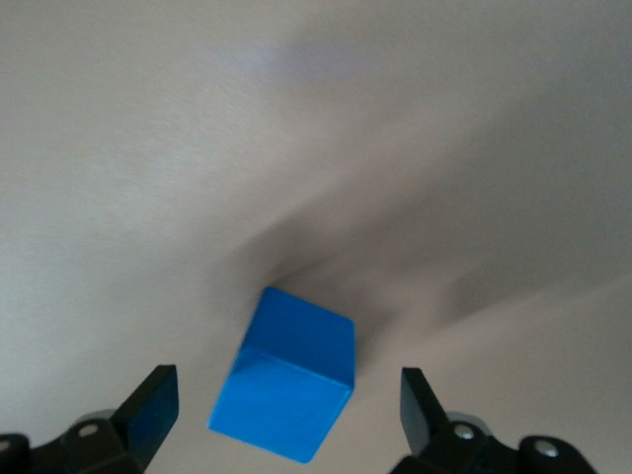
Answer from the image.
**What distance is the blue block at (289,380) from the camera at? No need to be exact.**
Approximately 15 centimetres

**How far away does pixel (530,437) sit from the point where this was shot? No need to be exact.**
Approximately 10 centimetres

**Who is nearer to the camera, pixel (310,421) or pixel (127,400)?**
Pixel (127,400)

